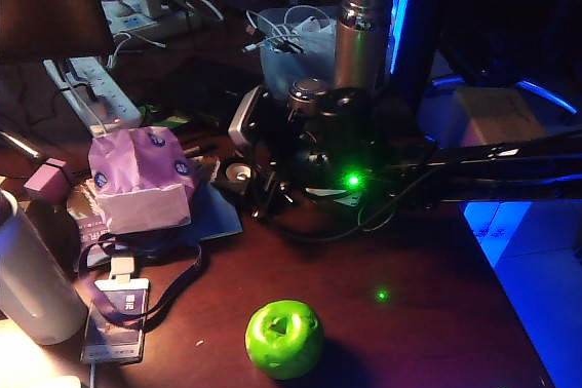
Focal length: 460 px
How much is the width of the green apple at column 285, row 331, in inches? roughly 3.1 in
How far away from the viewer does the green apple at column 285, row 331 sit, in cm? Roughly 47.1 cm from the viewpoint.
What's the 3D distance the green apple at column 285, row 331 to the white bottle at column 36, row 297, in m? That's roughly 0.245 m.
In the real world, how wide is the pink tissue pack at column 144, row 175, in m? Roughly 0.126 m.
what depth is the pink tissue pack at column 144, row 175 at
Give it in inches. Roughly 21.8 in from the viewpoint.
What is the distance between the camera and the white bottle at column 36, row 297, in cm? Roughly 45.7 cm.
